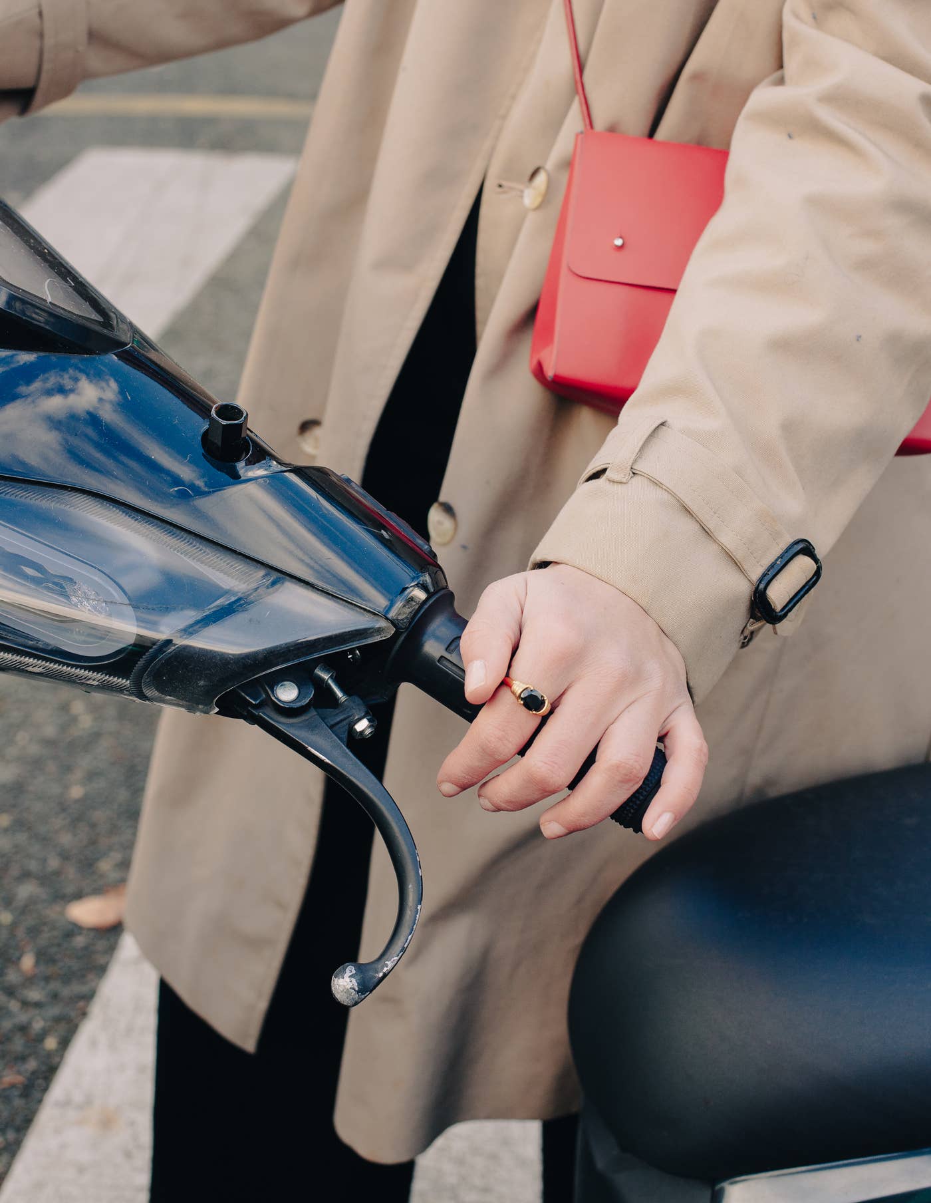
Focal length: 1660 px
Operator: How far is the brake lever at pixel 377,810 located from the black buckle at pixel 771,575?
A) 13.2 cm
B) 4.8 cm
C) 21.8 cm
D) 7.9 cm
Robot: C
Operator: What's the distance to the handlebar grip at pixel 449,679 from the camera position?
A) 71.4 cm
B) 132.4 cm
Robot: A
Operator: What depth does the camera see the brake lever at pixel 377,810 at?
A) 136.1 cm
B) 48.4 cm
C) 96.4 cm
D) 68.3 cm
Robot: D
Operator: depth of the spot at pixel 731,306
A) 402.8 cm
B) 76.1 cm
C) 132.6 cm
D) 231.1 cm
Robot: B
